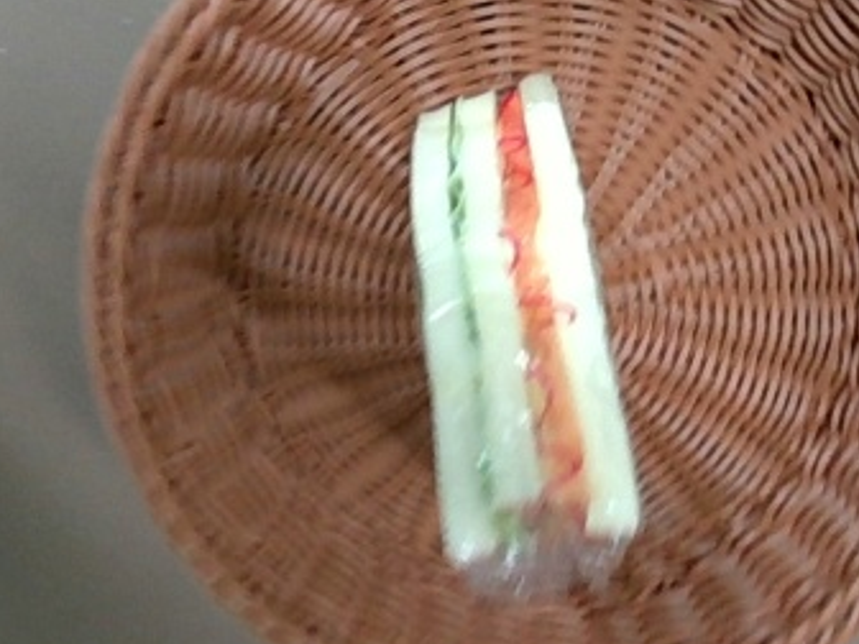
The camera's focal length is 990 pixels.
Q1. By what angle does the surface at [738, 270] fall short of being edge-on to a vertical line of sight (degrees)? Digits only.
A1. 87

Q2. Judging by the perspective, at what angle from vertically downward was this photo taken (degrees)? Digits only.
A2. 12

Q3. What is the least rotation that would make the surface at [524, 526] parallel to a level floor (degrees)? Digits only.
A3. 18

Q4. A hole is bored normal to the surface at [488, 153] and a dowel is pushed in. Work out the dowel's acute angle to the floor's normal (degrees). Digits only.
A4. 42

